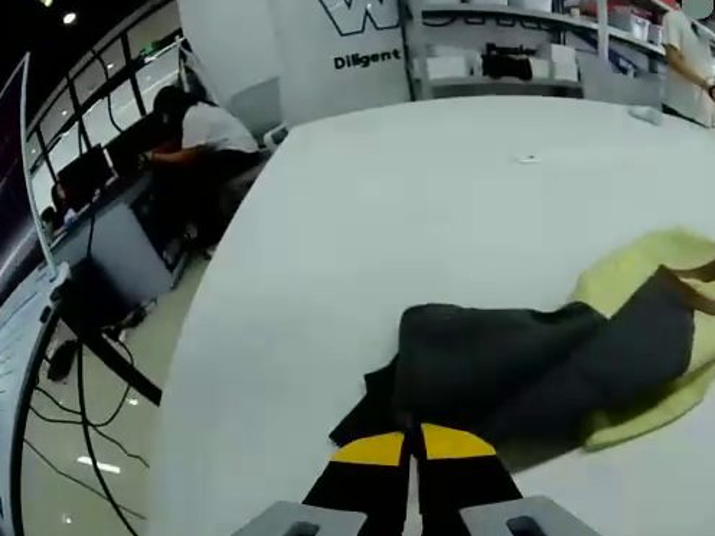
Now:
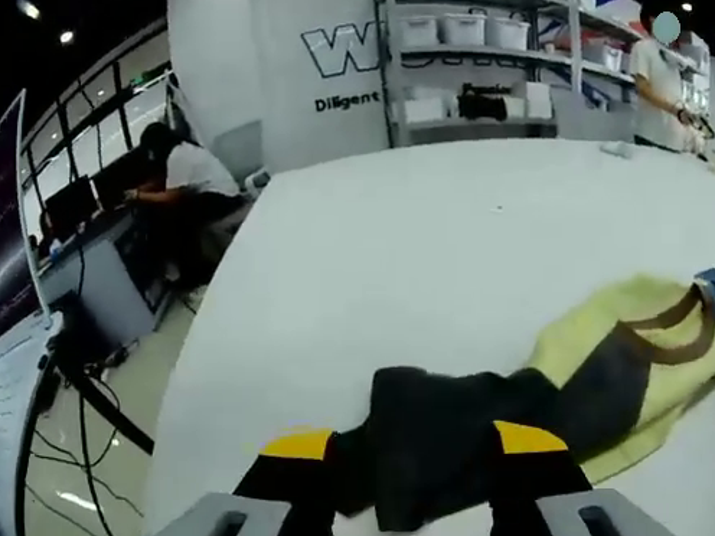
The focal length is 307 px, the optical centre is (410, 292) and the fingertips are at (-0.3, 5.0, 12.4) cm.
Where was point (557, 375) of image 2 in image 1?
[604, 308]
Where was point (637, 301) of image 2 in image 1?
[678, 251]
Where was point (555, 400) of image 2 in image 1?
[598, 337]
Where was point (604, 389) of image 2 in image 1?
[651, 328]
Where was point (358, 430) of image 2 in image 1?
[387, 367]
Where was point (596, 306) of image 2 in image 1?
[638, 250]
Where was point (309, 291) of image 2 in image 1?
[330, 232]
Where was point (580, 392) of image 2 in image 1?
[625, 329]
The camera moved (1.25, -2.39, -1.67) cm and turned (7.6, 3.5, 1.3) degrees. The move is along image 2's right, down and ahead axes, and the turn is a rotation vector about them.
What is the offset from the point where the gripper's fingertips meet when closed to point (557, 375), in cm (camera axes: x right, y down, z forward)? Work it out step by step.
Same point in image 1: (604, 308)
Lens distortion: too large to triangulate
Estimated depth ≈ 20.4 cm
Right of the camera ≈ 10.9 cm
Down from the camera ≈ 6.2 cm
Offset = (right, down, depth) − fingertips = (10.9, 6.2, 20.4) − (-0.3, 5.0, 12.4) = (11.2, 1.2, 8.0) cm
Between the fingers? no
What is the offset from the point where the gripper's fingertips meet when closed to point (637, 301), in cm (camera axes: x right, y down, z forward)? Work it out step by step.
Same point in image 1: (678, 251)
Lens distortion: too large to triangulate
Estimated depth ≈ 24.3 cm
Right of the camera ≈ 22.6 cm
Down from the camera ≈ 0.9 cm
Offset = (right, down, depth) − fingertips = (22.6, 0.9, 24.3) − (-0.3, 5.0, 12.4) = (22.9, -4.1, 11.9) cm
Between the fingers? no
